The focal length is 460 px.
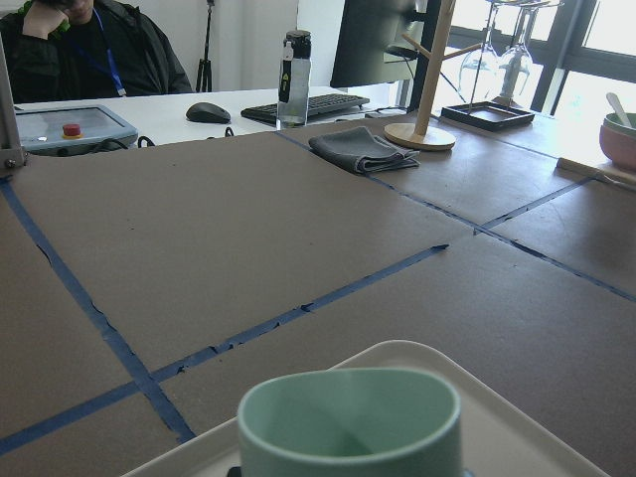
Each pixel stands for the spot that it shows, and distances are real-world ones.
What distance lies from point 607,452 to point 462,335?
11.6 cm

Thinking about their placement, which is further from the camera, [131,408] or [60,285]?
[60,285]

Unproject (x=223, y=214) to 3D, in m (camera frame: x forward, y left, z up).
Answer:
(0.489, 0.101, 0.029)

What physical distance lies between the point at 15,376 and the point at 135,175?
32.6cm

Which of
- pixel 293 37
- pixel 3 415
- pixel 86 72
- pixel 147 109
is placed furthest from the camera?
pixel 86 72

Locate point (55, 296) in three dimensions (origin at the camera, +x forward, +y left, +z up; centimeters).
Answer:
(33.9, 19.3, -4.1)

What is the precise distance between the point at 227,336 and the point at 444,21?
592 mm

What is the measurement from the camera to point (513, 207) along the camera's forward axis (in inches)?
23.73

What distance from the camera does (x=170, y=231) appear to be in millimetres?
444

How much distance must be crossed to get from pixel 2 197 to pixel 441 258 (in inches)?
17.50

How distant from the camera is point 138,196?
1.655ft

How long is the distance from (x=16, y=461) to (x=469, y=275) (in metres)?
0.366

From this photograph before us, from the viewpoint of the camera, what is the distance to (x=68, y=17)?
1.234 meters

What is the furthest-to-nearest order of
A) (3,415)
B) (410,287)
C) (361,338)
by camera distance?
(410,287) → (361,338) → (3,415)

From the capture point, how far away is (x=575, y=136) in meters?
1.014

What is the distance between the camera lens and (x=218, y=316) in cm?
34.0

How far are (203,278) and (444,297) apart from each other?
20.5 cm

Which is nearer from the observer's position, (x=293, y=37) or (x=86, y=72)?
(x=293, y=37)

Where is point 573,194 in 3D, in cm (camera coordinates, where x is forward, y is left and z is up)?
(68.0, -37.6, 6.9)

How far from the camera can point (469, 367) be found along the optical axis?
1.062 feet

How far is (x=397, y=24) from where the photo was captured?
1.067 m

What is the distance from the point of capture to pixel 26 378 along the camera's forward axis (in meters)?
0.270

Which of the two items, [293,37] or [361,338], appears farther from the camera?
[293,37]
